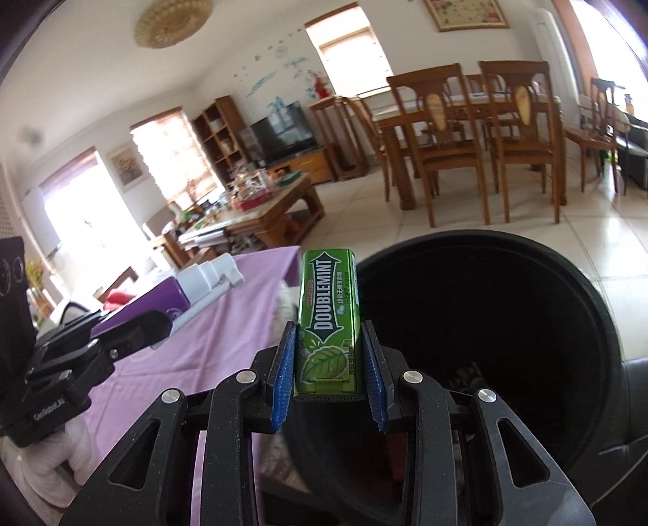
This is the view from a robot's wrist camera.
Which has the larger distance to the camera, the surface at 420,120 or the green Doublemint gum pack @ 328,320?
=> surface at 420,120
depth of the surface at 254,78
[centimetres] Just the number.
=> 309.4
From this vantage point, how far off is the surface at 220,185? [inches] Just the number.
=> 168.1
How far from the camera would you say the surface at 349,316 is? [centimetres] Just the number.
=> 11.2
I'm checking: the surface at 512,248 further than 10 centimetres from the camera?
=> yes
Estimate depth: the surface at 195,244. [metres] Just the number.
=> 2.405
